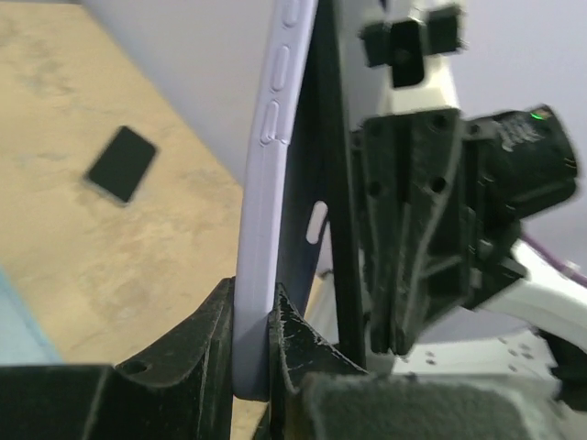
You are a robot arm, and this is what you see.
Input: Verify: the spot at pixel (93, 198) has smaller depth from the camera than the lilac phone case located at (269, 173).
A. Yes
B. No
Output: B
